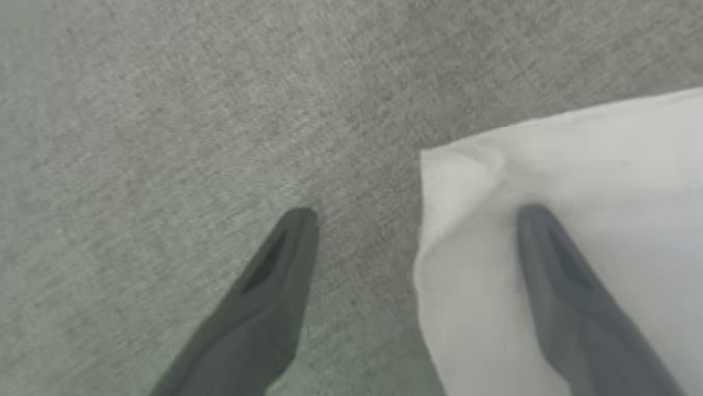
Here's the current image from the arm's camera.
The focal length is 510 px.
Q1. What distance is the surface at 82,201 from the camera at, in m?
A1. 0.122m.

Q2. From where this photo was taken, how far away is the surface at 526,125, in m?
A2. 0.091m.

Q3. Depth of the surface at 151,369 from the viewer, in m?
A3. 0.114m.

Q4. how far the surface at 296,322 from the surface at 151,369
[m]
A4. 0.043m.

